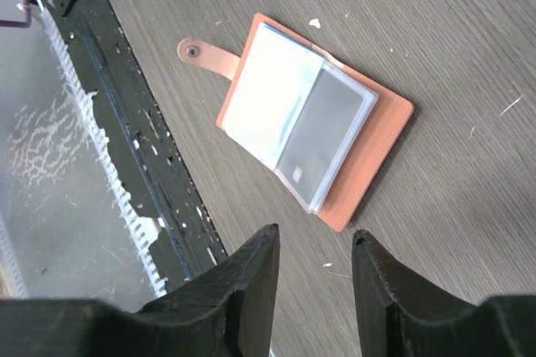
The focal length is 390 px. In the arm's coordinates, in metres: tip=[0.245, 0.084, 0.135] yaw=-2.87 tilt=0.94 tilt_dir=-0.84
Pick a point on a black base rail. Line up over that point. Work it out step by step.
Black base rail: at (125, 142)
Spot straight below the gripper: (416, 206)
Offset right in the picture ≈ -0.334 m
Offset up in the picture ≈ 0.053 m
Picture right, in the arm's axes = (cos(yaw), sin(yaw)) = (cos(-2.87), sin(-2.87)) = (-0.963, -0.268)
Picture up, in the arm's axes = (-sin(yaw), cos(yaw)) = (0.268, -0.963)
Move = offset right × picture right + offset up × picture up = -0.334 × (-0.963, -0.268) + 0.053 × (0.268, -0.963) = (0.336, 0.038) m
Target = tip + move = (0.245, 0.084) + (0.336, 0.038) = (0.581, 0.122) m
Length of the move = √(0.336² + 0.038²) = 0.338 m
Lined up before moving (within 0.02 m)? 0.338 ≥ 0.02, so no
